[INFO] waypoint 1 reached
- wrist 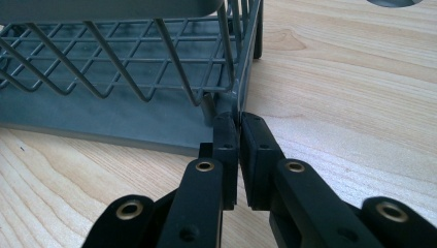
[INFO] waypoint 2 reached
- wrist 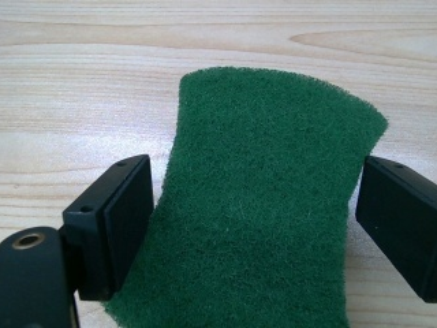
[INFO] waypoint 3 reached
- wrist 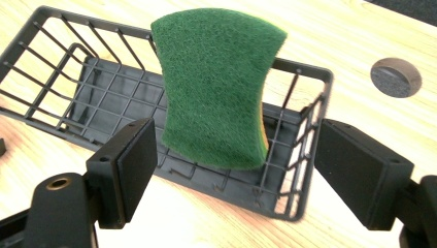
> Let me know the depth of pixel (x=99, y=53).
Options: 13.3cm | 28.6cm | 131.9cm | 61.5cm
28.6cm
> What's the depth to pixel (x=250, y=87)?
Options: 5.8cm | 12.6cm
12.6cm
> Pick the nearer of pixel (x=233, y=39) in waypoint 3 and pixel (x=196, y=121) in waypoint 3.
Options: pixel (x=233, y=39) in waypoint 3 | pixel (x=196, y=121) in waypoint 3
pixel (x=233, y=39) in waypoint 3
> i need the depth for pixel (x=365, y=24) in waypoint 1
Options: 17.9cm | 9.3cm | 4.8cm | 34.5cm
17.9cm
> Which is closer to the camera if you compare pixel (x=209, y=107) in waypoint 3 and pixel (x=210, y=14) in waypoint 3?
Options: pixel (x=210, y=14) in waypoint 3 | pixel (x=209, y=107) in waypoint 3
pixel (x=210, y=14) in waypoint 3
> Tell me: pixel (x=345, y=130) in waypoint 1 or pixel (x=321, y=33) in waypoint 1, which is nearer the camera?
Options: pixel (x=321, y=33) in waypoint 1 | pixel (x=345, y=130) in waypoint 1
pixel (x=345, y=130) in waypoint 1
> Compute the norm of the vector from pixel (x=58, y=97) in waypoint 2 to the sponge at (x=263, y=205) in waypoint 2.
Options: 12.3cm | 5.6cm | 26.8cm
12.3cm
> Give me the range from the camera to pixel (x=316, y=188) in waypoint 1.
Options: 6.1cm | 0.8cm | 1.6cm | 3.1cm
6.1cm
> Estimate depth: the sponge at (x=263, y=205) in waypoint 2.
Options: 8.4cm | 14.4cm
8.4cm
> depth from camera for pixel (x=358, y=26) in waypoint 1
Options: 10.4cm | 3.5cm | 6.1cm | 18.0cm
18.0cm
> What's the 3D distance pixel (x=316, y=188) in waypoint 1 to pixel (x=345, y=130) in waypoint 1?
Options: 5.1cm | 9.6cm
9.6cm
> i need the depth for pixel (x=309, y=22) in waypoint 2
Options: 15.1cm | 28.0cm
15.1cm
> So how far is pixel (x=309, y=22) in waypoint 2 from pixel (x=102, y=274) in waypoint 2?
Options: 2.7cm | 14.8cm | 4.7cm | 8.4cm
14.8cm
